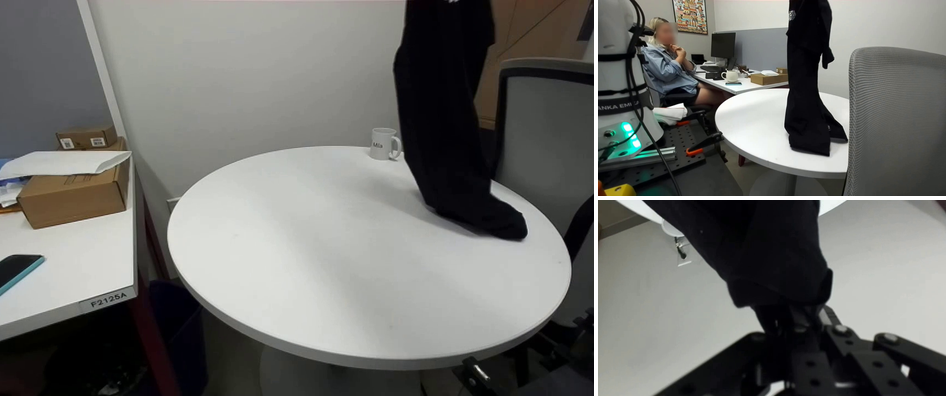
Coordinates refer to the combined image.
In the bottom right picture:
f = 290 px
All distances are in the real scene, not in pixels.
* **the point at (626, 320) / the point at (793, 384) distance:** 53 inches
* **the point at (859, 359) observed depth:** 4 inches
* **nearest pick (the point at (601, 380), the point at (793, 384)):** the point at (793, 384)
